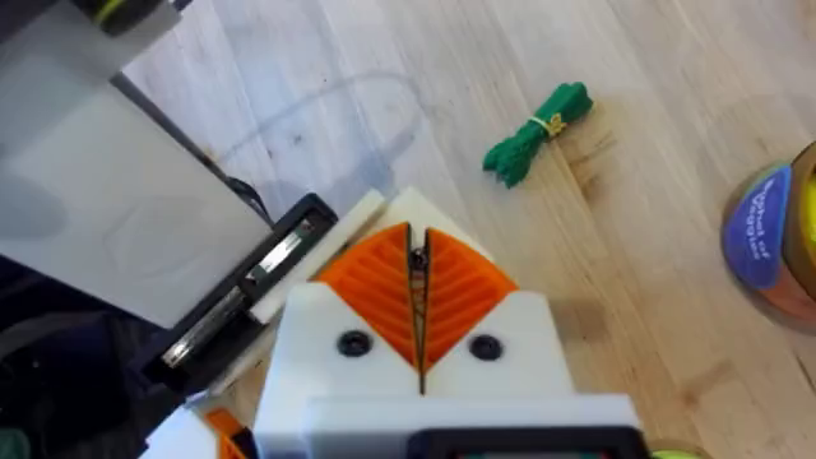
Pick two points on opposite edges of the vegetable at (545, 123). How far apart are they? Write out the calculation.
Real size ≈ 10.0 cm
Edges: (494, 177), (583, 83)
Size in pixels = √((583 − 494)² + (177 − 83)²) = 129 px
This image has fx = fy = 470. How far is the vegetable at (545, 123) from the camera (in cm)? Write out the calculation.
Distance = focal length × real size ÷ size in pixels = 470 × 10.0 ÷ 129 = 36.4 cm
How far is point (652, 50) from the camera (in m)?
0.391
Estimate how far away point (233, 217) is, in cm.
18.5
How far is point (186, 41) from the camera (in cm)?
42.4
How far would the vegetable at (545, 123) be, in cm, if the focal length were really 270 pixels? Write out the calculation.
Distance = focal length × real size ÷ size in pixels = 270 × 10.0 ÷ 129 = 20.9 cm
